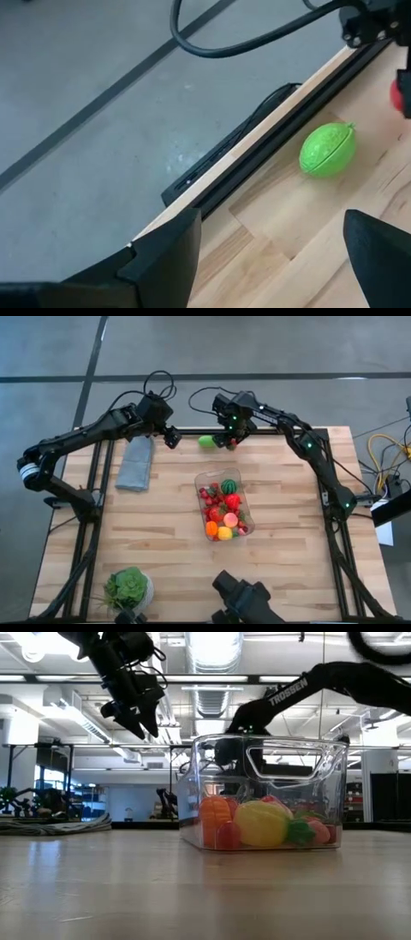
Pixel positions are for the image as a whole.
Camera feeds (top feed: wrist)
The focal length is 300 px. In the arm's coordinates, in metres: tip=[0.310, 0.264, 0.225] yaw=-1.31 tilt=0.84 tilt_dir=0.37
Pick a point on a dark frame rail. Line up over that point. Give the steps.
Dark frame rail: at (264, 150)
Where the gripper would land: (283, 288)
Error right in the picture ≈ -0.014 m
Error up in the picture ≈ 0.145 m
Picture right, in the arm's axes = (cos(yaw), sin(yaw)) = (cos(-1.31), sin(-1.31)) = (0.258, -0.966)
Picture up, in the arm's axes = (-sin(yaw), cos(yaw)) = (0.966, 0.258)
Move = error right × picture right + error up × picture up = -0.014 × (0.258, -0.966) + 0.145 × (0.966, 0.258) = (0.136, 0.051) m
New position = tip + move = (0.310, 0.264) + (0.136, 0.051) = (0.446, 0.315) m
Distance to move = √(0.136² + 0.051²) = 0.145 m
Lined up before moving (within 0.02 m)? 0.145 ≥ 0.02, so no
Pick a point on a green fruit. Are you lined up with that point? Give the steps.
Green fruit: at (328, 150)
Where the gripper would land: (283, 288)
Error right in the picture ≈ 0.051 m
Error up in the picture ≈ 0.123 m
Picture right, in the arm's axes = (cos(yaw), sin(yaw)) = (cos(-1.31), sin(-1.31)) = (0.258, -0.966)
Picture up, in the arm's axes = (-sin(yaw), cos(yaw)) = (0.966, 0.258)
Move = error right × picture right + error up × picture up = 0.051 × (0.258, -0.966) + 0.123 × (0.966, 0.258) = (0.132, -0.018) m
New position = tip + move = (0.310, 0.264) + (0.132, -0.018) = (0.442, 0.246) m
Distance to move = √(0.132² + (-0.018)²) = 0.133 m
Lined up (within 0.02 m)? 0.133 ≥ 0.02, so no
